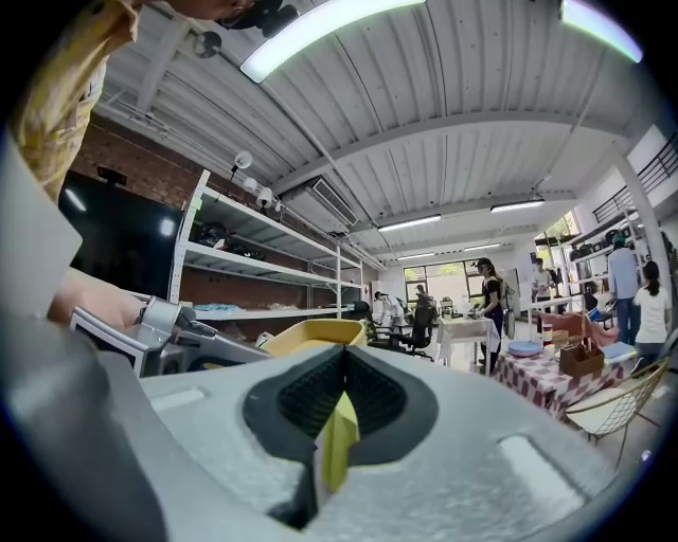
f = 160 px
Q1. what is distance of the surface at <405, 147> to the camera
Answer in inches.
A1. 69.4 inches

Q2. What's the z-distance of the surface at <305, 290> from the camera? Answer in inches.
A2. 112.4 inches

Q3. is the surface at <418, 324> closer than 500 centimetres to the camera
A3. yes

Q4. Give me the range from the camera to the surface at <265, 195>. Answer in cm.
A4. 154.2 centimetres

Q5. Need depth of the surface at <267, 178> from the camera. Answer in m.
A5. 2.290 metres

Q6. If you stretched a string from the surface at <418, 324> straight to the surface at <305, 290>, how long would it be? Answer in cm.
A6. 207.5 centimetres

